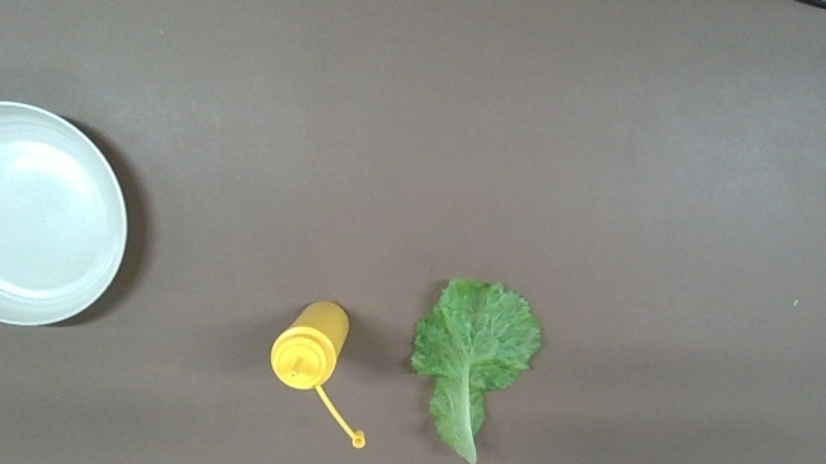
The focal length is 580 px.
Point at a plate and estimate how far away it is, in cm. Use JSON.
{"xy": [36, 211], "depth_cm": 53.1}
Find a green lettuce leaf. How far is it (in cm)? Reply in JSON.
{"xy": [478, 338], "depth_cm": 54.5}
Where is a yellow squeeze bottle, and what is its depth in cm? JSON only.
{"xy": [307, 350], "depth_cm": 41.1}
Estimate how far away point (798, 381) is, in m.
0.578
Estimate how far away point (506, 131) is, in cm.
53.2
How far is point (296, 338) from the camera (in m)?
0.414
